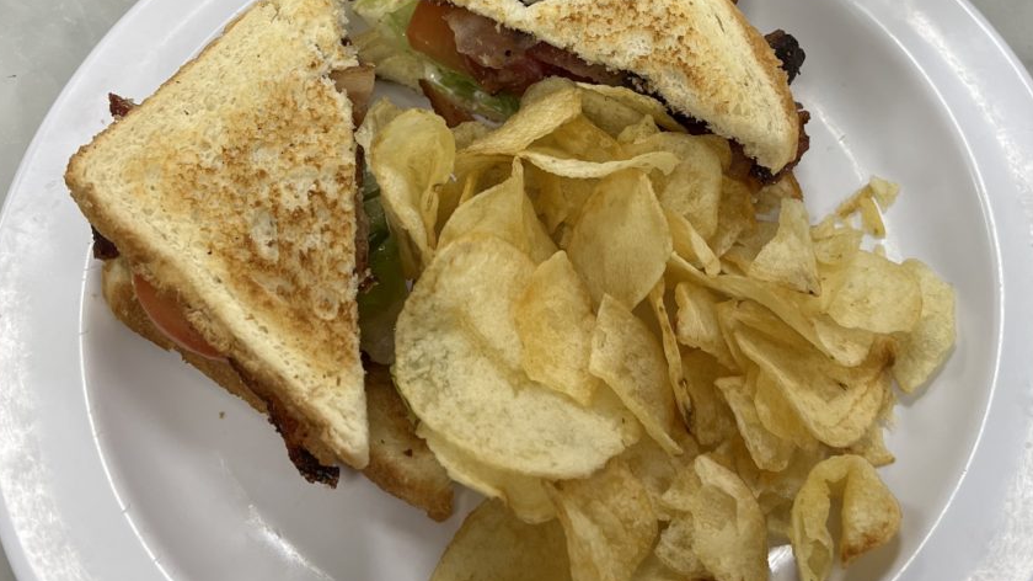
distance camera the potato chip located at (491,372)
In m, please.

0.353 m

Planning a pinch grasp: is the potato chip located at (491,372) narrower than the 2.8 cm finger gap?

No

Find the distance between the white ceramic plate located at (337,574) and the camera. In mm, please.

364 mm

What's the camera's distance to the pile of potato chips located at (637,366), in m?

0.352 m

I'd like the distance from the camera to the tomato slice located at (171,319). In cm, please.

37.3 cm

